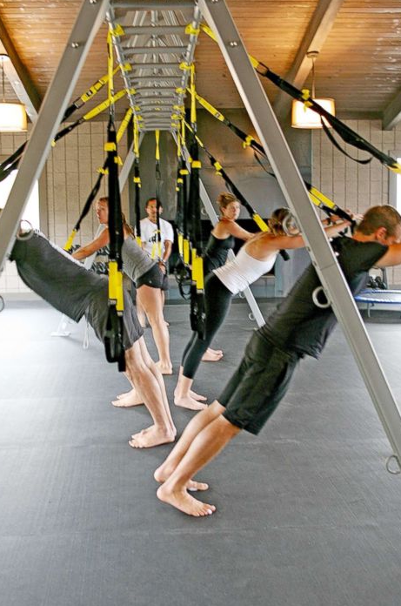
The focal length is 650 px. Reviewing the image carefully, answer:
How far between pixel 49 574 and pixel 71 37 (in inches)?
81.5

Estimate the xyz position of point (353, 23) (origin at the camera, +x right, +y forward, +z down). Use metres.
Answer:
(1.62, 6.84, -2.95)

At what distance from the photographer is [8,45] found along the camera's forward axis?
675 centimetres

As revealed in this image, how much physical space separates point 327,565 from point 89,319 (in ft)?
5.27

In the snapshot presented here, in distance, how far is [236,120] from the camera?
9.09 m

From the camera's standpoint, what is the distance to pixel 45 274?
10.8 ft

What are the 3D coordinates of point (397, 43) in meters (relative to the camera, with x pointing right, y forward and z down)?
(2.22, 7.34, -2.93)

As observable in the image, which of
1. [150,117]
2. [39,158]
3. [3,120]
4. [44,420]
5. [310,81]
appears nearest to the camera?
[39,158]

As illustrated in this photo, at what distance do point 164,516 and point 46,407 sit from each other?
1.85 meters

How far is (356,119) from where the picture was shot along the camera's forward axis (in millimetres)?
9465

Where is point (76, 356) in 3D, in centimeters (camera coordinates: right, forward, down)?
(-117, 615, 50)

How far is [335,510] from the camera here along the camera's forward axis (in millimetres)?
3053

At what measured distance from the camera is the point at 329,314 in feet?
8.71

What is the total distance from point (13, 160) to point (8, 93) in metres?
5.94

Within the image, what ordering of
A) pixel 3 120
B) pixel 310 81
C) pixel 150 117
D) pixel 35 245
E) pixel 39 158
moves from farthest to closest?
pixel 310 81
pixel 3 120
pixel 150 117
pixel 35 245
pixel 39 158

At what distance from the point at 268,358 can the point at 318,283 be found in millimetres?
365

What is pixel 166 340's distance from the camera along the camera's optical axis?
5344 mm

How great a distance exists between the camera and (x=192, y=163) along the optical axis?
340 centimetres

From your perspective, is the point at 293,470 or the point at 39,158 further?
the point at 293,470

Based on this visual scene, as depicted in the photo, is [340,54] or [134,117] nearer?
[134,117]

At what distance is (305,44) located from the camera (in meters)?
7.00

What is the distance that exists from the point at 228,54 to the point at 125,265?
2.36m

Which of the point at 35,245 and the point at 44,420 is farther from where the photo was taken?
the point at 44,420
